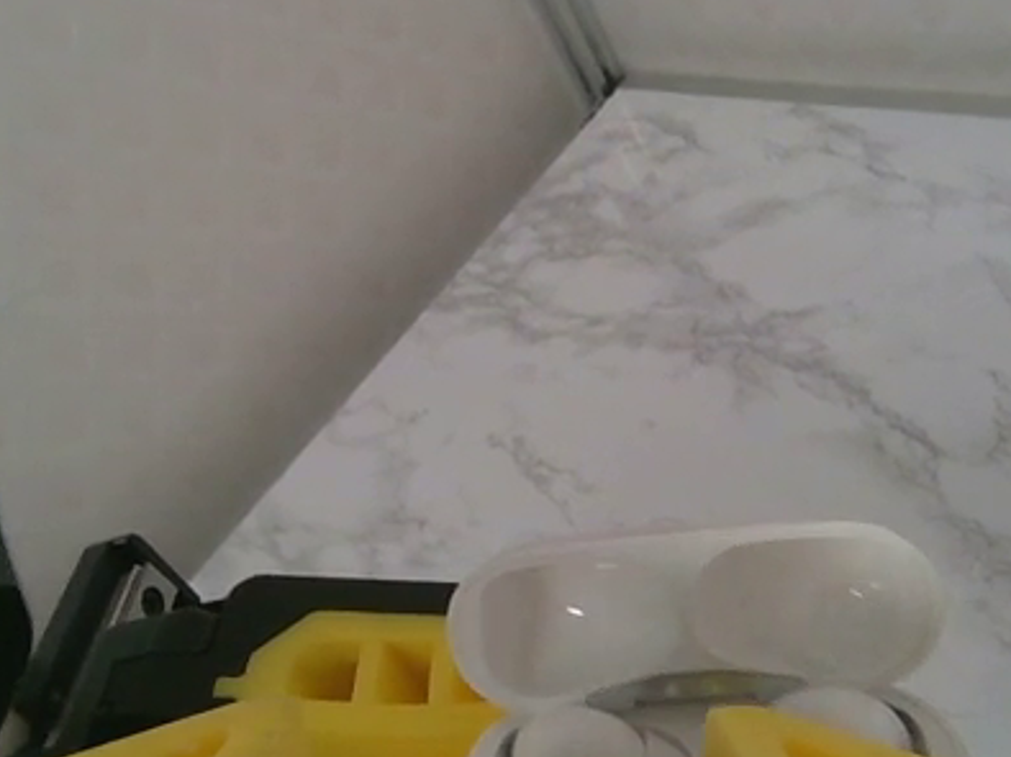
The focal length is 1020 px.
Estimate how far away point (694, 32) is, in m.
0.795
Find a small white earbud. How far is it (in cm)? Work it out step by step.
Position in the image: (845, 701)
Endpoints: (798, 693), (908, 730)
Size in pixels = sqrt((908 - 798)^2 + (730 - 693)^2) = 116 px
Real size ≈ 1.3 cm
Depth = focal length * real size / size in pixels = 1020 * 1.3 / 116 = 11.4 cm
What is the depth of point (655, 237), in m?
0.698
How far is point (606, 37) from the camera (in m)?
0.869
